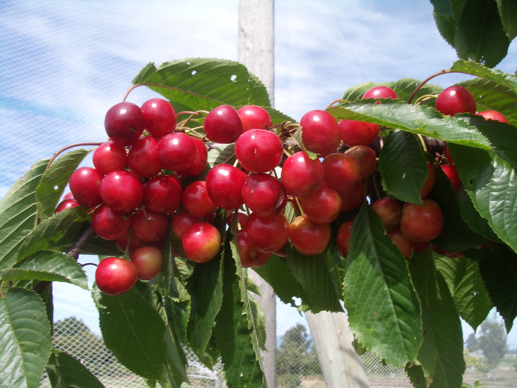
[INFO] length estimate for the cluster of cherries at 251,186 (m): 0.27
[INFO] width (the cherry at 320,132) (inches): 1
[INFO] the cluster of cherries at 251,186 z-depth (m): 0.29
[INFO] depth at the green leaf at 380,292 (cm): 29
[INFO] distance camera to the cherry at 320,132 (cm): 29
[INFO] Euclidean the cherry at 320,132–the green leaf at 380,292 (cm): 9
